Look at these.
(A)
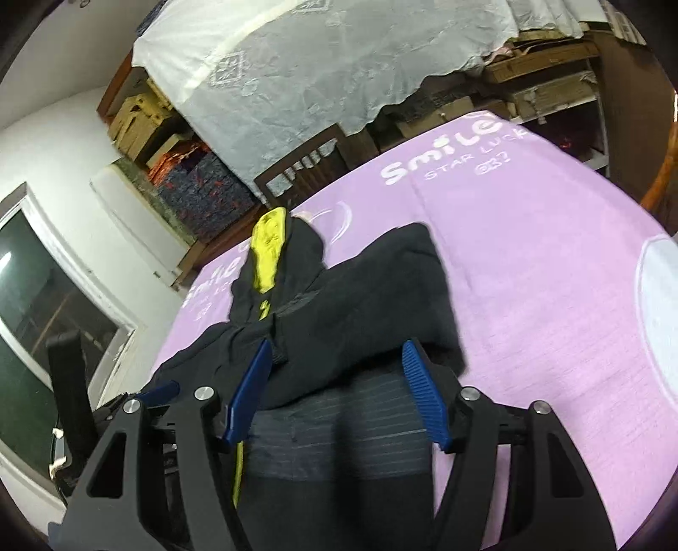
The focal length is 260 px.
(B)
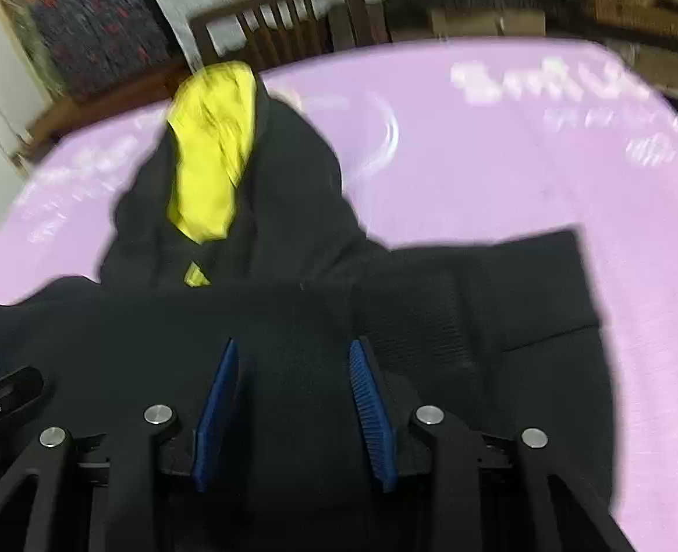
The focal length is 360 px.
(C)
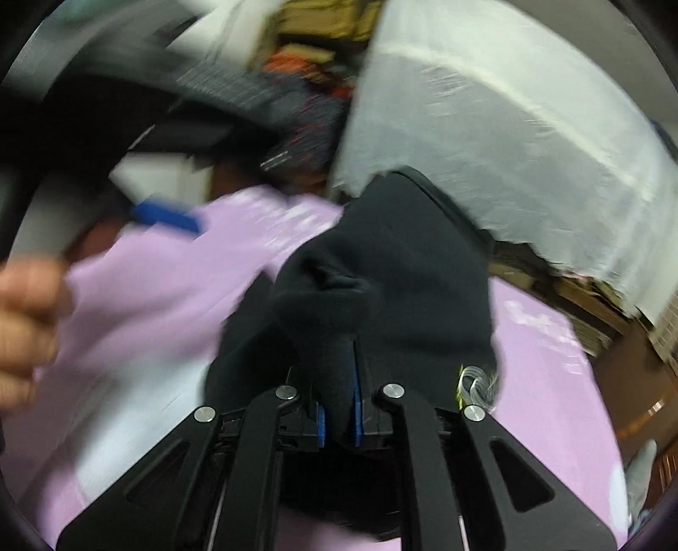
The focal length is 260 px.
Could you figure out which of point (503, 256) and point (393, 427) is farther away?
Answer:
point (503, 256)
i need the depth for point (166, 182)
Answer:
around 38.6 inches
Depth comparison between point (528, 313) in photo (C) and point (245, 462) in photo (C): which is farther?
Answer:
point (528, 313) in photo (C)
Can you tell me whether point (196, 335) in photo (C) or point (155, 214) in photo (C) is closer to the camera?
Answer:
point (155, 214) in photo (C)
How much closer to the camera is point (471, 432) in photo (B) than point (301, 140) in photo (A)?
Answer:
33.7 inches
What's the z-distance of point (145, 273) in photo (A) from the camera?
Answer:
around 45.9 inches
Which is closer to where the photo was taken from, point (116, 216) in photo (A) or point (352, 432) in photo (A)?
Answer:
point (352, 432) in photo (A)
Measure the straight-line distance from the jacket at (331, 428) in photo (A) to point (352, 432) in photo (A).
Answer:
around 0.7 inches
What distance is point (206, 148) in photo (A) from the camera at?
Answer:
around 48.6 inches
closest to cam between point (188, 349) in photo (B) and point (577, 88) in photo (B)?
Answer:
point (188, 349) in photo (B)
